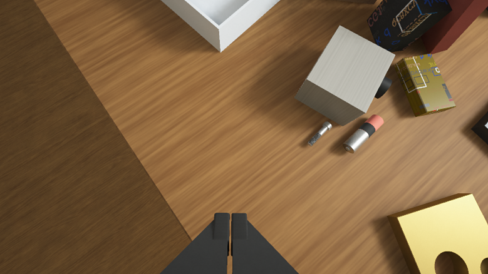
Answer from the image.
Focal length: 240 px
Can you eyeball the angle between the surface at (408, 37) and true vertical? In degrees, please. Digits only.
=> 0
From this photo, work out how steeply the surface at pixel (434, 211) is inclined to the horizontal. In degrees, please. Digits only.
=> 0
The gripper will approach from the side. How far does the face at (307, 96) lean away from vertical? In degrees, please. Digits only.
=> 0
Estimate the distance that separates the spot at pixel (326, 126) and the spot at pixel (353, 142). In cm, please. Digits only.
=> 3.2
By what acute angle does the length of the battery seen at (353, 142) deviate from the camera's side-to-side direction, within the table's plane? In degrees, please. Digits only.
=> 42
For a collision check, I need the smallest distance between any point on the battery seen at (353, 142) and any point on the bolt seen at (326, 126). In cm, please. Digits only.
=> 2.0
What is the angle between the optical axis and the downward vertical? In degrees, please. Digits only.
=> 13
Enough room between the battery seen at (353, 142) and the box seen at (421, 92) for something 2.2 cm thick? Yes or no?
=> yes
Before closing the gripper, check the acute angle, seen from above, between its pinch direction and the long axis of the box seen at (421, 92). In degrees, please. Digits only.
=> 78
